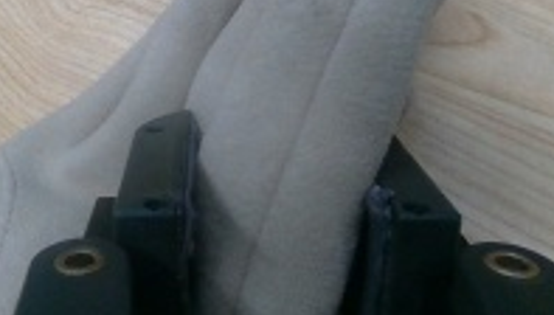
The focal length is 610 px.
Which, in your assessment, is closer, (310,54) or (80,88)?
(310,54)

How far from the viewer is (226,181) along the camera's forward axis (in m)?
0.087

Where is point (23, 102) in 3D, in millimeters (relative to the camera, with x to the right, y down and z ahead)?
(-62, -13, 144)

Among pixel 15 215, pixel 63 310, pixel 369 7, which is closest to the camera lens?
pixel 63 310

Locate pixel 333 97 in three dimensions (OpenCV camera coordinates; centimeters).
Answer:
(0.7, -0.8, 8.4)

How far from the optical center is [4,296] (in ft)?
0.325

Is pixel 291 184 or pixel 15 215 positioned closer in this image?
pixel 291 184

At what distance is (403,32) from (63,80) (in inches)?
3.71

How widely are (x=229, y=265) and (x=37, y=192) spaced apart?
54 millimetres

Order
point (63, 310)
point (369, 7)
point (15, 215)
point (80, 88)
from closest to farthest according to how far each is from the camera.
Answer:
point (63, 310) < point (369, 7) < point (15, 215) < point (80, 88)

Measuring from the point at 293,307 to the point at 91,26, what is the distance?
10.4 cm

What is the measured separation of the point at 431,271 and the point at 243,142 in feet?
0.099

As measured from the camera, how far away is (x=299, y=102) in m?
0.086

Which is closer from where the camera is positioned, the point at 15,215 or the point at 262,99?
the point at 262,99

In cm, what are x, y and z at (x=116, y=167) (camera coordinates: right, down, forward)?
(-3.1, 0.2, 11.6)

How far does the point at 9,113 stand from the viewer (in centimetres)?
14.2

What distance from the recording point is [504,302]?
67mm

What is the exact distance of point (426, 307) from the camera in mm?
78

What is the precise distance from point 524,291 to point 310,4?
4.4 centimetres

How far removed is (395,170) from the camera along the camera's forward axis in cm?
8.8

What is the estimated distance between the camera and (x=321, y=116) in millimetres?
84

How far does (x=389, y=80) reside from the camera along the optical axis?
8.4cm

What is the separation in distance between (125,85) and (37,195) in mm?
33
